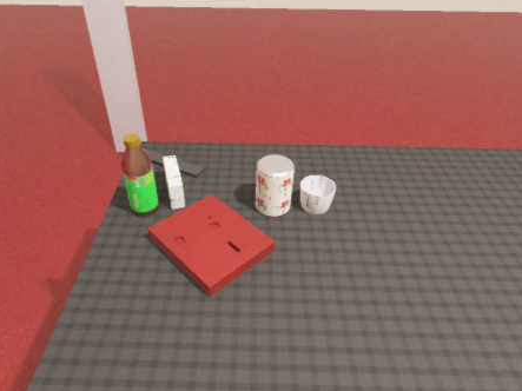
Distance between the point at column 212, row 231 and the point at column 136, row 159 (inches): 7.7
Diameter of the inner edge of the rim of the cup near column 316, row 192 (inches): 2.7
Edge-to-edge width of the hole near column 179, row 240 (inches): 0.9
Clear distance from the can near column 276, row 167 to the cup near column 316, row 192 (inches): 0.7
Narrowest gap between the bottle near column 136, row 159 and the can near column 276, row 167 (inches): 8.1
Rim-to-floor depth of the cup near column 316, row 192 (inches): 1.9
